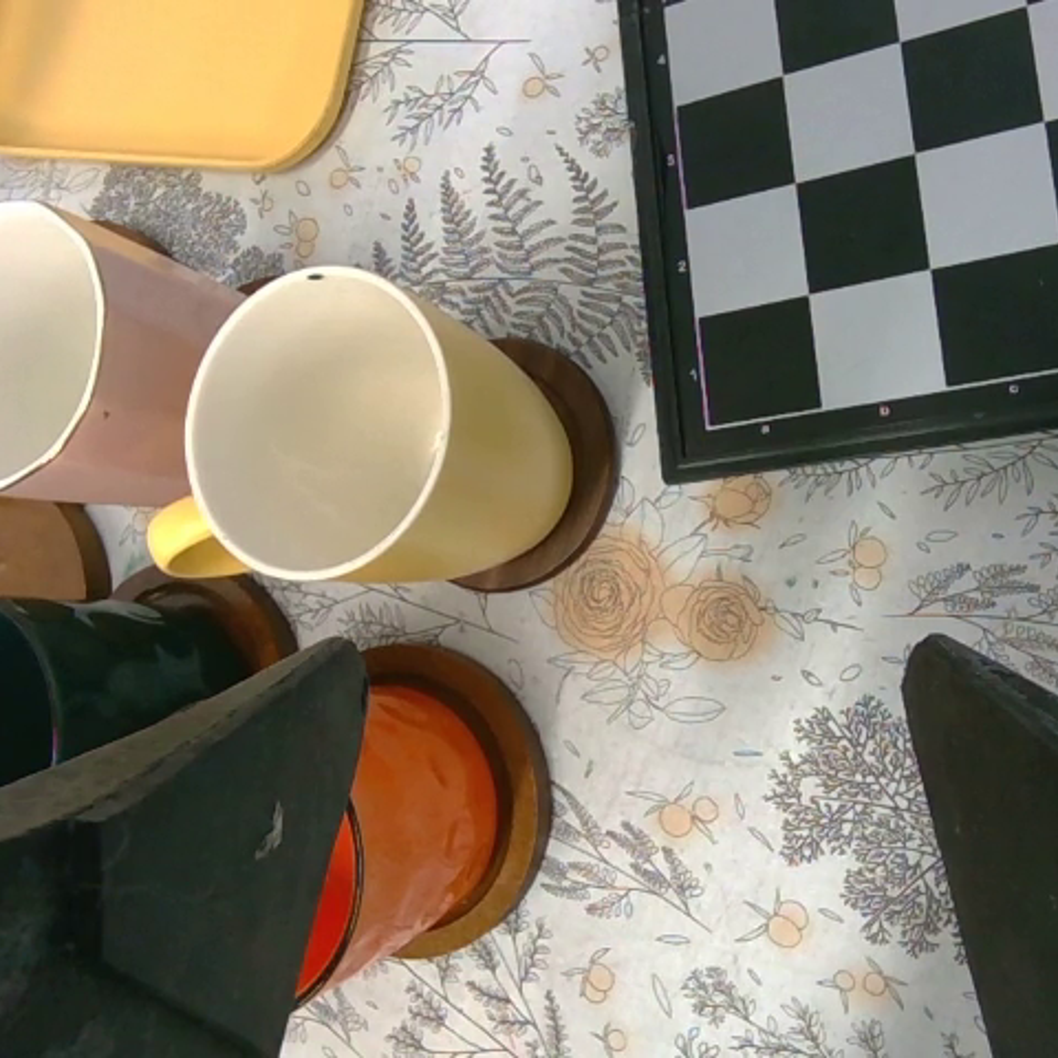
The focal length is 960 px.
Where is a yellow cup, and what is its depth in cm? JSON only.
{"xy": [373, 439], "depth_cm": 28.2}
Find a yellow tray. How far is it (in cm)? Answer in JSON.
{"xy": [153, 82], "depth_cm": 41.2}
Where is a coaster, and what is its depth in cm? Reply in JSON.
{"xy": [446, 673], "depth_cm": 33.6}
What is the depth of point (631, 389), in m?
0.327
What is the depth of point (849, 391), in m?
0.282
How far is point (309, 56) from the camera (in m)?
0.383
